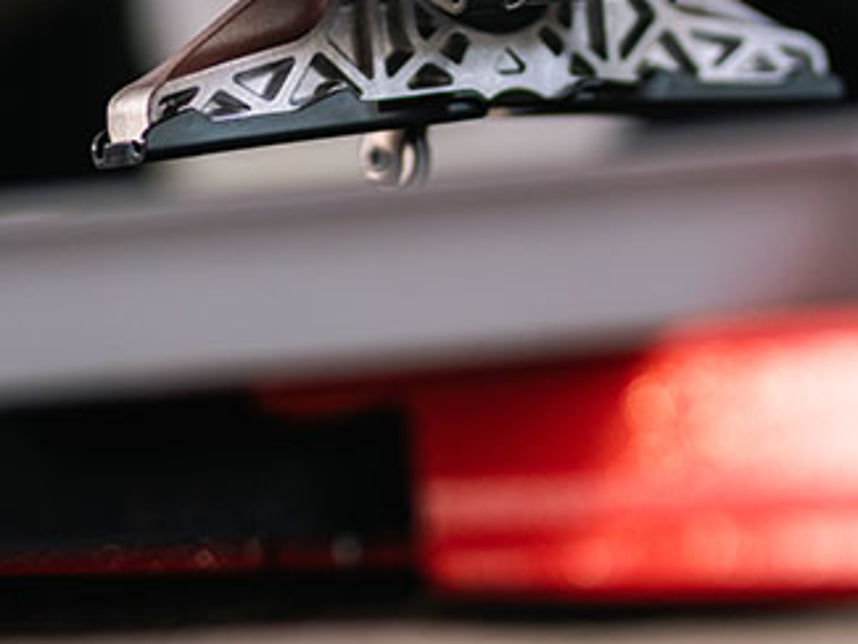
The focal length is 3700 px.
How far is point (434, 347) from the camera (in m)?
0.509
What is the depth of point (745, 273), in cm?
49.5
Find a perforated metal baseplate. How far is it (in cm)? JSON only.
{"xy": [444, 67], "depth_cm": 52.5}
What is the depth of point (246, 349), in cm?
52.2
